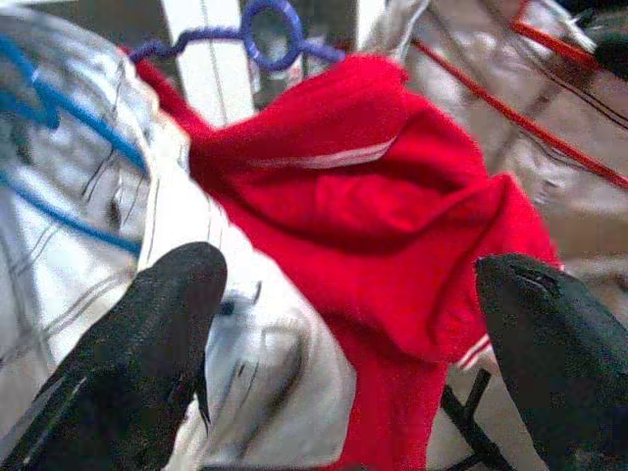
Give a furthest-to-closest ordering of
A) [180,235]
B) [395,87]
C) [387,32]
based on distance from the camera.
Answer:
[387,32], [395,87], [180,235]

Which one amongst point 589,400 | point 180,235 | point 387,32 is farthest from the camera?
point 387,32

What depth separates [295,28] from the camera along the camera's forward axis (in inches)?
8.32

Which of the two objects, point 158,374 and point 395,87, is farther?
point 395,87

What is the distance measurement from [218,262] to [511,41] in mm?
326

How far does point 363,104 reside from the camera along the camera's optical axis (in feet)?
0.660

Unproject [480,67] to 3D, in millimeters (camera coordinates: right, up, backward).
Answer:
(139, 143, -339)

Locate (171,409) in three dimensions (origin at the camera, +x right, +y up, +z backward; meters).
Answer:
(-0.027, -0.032, -0.073)

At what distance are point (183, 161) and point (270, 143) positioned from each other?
7.4 cm

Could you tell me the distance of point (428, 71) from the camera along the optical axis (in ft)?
1.191

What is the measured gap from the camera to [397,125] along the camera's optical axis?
206mm

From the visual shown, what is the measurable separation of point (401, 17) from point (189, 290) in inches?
12.84

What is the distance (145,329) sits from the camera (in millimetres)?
65

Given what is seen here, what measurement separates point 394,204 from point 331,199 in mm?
37

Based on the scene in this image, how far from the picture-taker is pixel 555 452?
7.1cm

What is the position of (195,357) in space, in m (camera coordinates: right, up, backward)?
(-0.025, -0.026, -0.083)

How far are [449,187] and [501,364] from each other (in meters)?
0.133

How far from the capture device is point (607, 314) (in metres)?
0.068

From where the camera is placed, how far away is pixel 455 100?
36.1cm

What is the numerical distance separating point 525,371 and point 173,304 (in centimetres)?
7.0

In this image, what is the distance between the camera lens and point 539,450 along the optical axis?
7.7 centimetres

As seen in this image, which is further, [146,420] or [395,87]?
[395,87]

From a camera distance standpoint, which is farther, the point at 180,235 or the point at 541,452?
the point at 180,235
